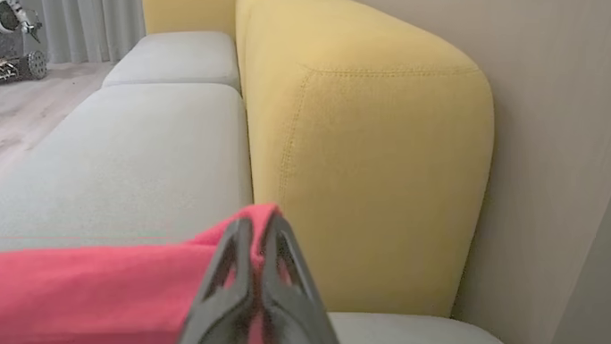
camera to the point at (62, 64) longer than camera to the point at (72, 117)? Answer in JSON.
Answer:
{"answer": true}
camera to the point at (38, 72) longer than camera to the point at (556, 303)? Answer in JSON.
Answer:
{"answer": true}
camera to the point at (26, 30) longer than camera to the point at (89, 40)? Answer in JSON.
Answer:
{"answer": false}
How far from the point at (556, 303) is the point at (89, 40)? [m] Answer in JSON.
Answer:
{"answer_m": 3.79}
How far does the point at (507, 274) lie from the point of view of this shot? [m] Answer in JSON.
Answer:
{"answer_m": 0.63}
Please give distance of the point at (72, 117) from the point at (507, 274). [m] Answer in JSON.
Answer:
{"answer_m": 1.21}
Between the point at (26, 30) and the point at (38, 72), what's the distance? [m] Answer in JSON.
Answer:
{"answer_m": 0.30}
